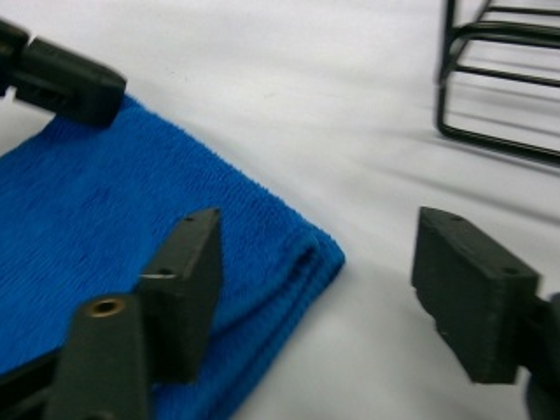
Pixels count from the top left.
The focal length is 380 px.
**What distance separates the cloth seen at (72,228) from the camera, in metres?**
Roughly 0.159 meters

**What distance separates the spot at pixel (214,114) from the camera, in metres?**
Roughly 0.199 meters

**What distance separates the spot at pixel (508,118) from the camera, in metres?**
Roughly 0.153 meters

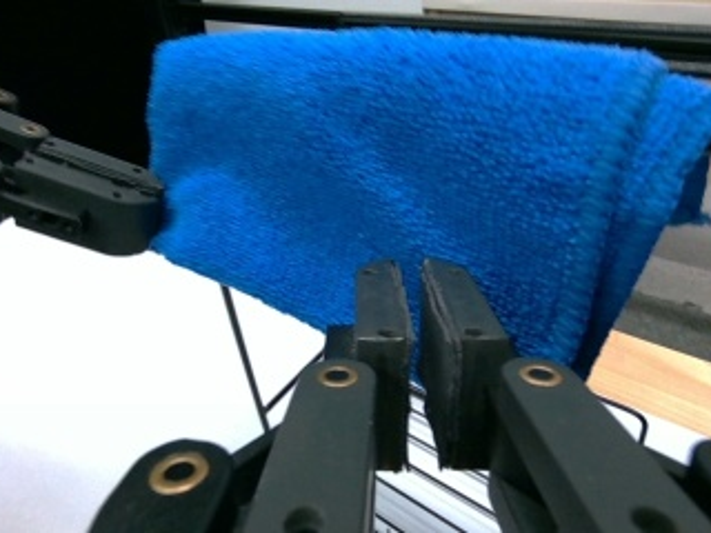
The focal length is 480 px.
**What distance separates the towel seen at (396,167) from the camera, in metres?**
Roughly 0.129 meters

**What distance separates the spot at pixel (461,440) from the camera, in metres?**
Roughly 0.079 meters

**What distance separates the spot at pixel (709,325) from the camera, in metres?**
Roughly 1.217 meters

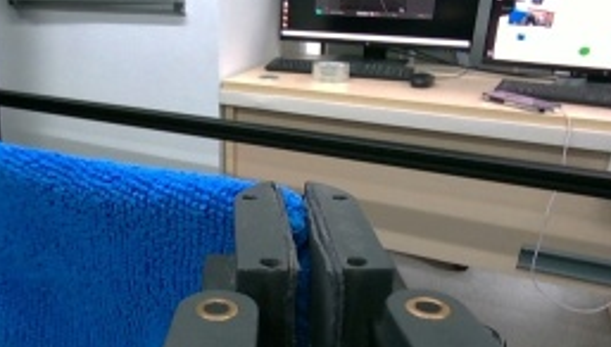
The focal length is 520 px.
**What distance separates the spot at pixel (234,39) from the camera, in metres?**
Roughly 1.470 meters

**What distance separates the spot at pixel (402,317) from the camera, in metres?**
Roughly 0.070 meters

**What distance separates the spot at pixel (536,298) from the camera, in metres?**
Roughly 1.848 meters

